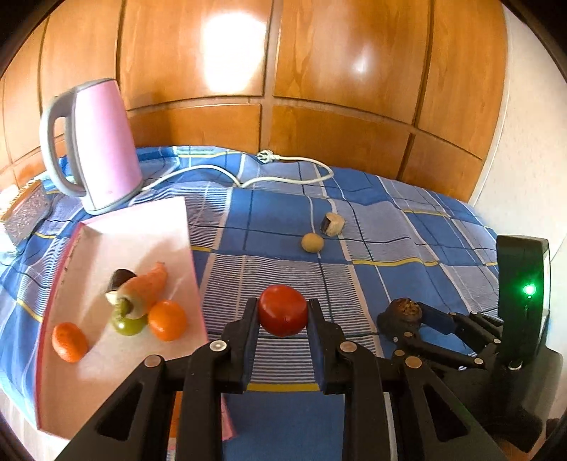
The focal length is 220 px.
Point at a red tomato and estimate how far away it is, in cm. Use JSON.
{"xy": [282, 307], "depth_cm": 10.8}
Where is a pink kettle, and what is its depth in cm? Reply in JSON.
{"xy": [107, 148], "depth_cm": 24.7}
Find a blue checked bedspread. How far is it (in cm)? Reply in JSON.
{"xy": [418, 244], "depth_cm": 32.5}
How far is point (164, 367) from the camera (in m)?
0.07
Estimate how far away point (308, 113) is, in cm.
43.0
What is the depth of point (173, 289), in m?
0.21
